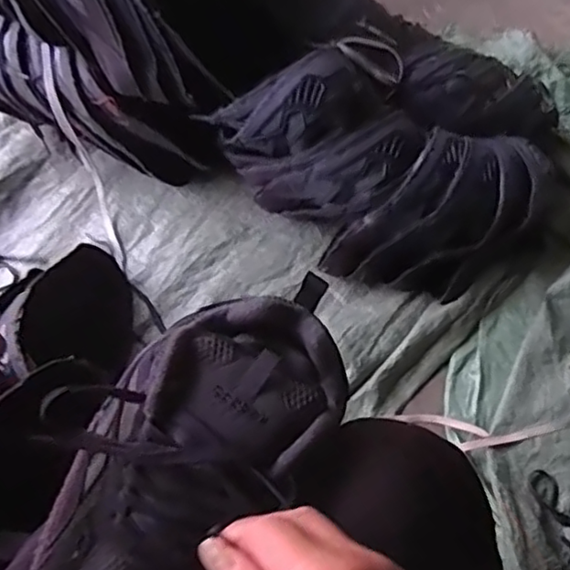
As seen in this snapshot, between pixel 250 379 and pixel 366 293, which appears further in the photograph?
pixel 366 293

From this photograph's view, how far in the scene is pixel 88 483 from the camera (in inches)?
14.96

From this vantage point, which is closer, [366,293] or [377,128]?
[377,128]

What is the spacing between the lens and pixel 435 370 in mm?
807

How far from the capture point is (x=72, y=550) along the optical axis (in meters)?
0.363

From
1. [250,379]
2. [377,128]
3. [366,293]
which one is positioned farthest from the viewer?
[366,293]

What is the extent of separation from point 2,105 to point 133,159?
0.192 metres

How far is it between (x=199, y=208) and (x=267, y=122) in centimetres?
23.6

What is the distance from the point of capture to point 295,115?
2.452ft

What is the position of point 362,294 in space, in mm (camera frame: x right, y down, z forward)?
(108, 14, 868)

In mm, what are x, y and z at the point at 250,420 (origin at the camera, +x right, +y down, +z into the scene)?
(-17, 74, 353)

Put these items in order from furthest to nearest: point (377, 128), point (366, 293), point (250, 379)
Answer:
point (366, 293)
point (377, 128)
point (250, 379)

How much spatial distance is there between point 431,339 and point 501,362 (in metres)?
0.095

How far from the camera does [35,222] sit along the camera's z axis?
0.992m

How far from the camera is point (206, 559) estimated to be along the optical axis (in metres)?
0.290

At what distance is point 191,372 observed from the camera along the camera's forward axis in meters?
0.361

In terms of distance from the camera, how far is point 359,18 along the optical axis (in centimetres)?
84.5

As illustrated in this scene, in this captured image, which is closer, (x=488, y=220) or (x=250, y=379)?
(x=250, y=379)

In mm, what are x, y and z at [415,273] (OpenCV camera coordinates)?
(167, -14, 802)

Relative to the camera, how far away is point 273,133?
2.491 feet

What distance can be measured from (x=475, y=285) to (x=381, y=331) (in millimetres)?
138

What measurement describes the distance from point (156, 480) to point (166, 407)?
39 millimetres

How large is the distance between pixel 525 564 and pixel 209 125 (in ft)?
2.076
